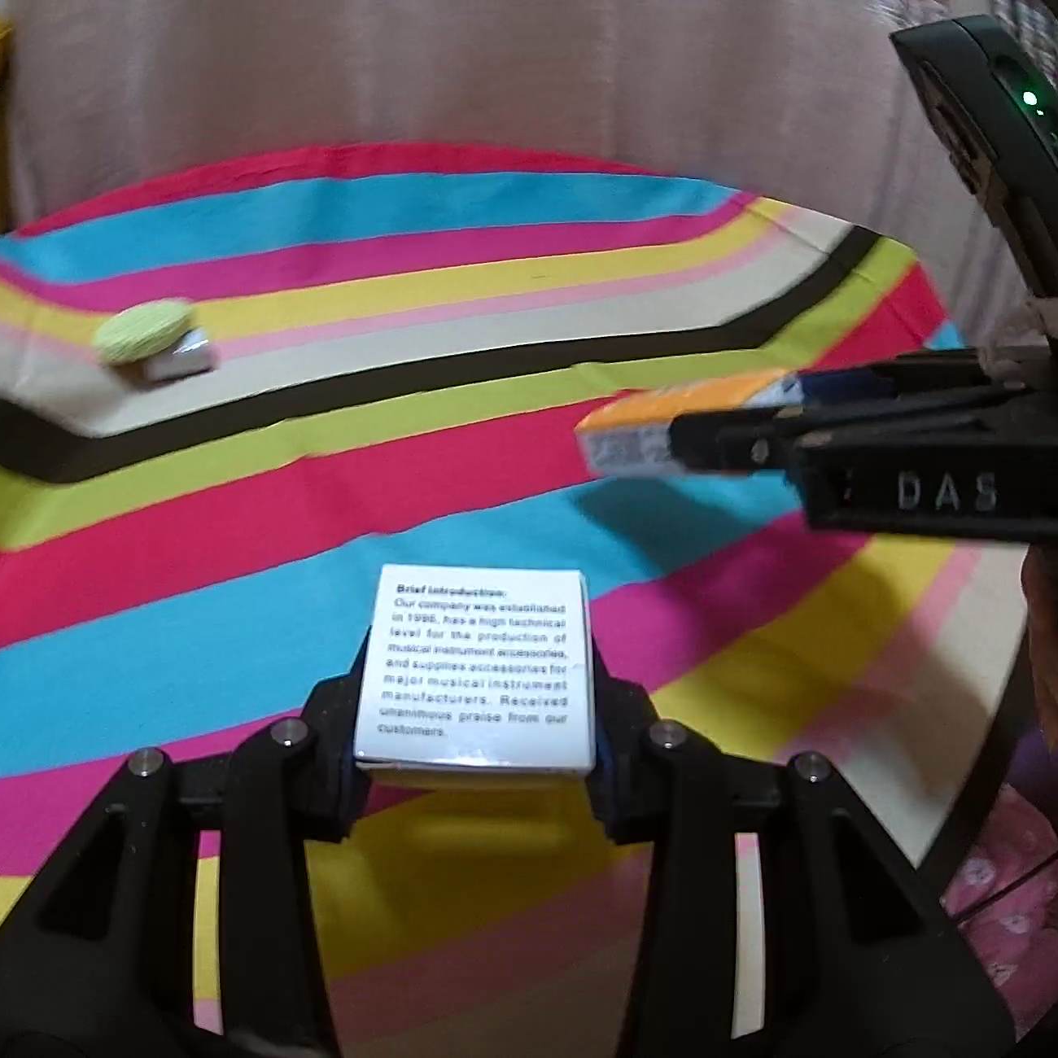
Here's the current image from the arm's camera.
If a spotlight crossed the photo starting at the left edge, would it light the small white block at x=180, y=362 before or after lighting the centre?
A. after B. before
B
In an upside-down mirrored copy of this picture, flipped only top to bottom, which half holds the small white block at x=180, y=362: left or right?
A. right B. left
B
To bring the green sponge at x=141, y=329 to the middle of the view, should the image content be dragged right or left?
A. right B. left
A
